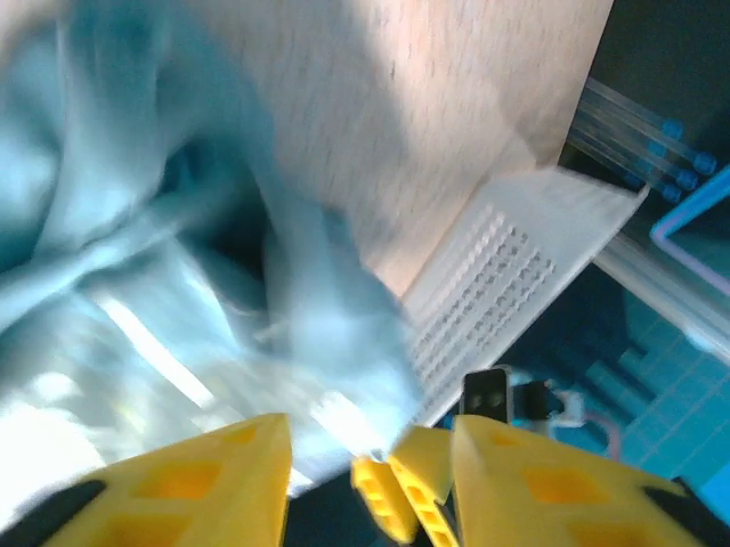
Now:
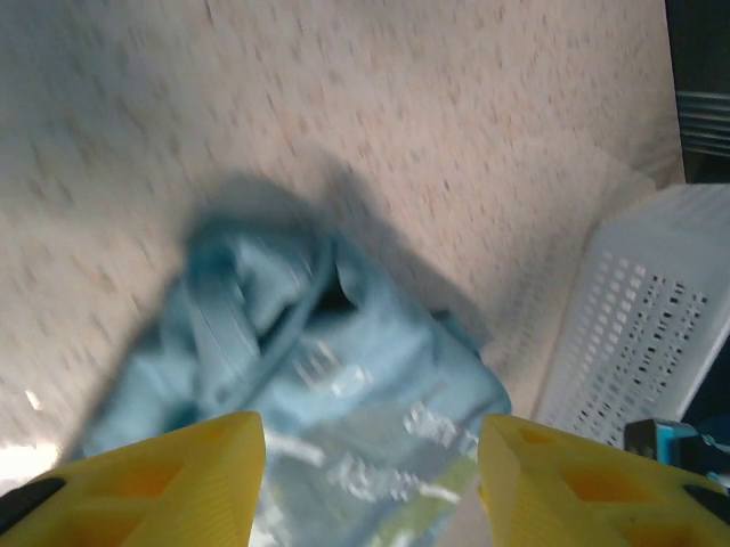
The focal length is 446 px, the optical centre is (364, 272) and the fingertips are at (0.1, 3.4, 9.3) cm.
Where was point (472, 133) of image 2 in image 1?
[436, 23]
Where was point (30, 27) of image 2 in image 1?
out of view
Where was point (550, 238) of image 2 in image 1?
[451, 173]
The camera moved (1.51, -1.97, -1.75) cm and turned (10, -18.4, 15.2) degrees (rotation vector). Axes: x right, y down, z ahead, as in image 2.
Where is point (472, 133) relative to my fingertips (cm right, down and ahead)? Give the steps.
In image 1: (436, 23)
Lens distortion: small
With the camera's turn undone = (436, 23) rotated by (-10, 18.4, -15.2) degrees = (521, 73)
Disparity in y = 73 − 133 = -60 px
Pixels from centre = 73 − 272 = -199 px
Depth = (focal length × move down − pixels from centre × move ahead) ÷ disparity = (446 × (-1.97) − (-199) × (-1.75)) ÷ (-60) = (-878.62 − 348.25) ÷ (-60) = -1226.87 ÷ (-60) = 20.4 cm
Right of the camera = (x − centre x) × depth ÷ focal length = (472 − 364) × 20.4 ÷ 446 = 4.9 cm
Down from the camera = (y − centre y) × depth ÷ focal length = (133 − 272) × 20.4 ÷ 446 = -6.4 cm
From the fingertips = (right, down, depth) − fingertips = (4.9, -6.4, 20.4) − (0.1, 3.4, 9.3) = (4.8, -9.8, 11.1) cm
Would the fingertips close on that exact spot? no
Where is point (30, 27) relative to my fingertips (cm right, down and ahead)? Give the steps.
In image 1: out of view, so can't triangulate
Estimated depth ≈ 8.7 cm
Right of the camera = (x − centre x) × depth ÷ focal length = (30 − 364) × 8.7 ÷ 446 = -6.5 cm
Down from the camera = (y − centre y) × depth ÷ focal length = (27 − 272) × 8.7 ÷ 446 = -4.8 cm
From the fingertips = (right, down, depth) − fingertips = (-6.5, -4.8, 8.7) − (0.1, 3.4, 9.3) = (-6.6, -8.2, -0.6) cm
Would the fingertips close on that exact spot? no
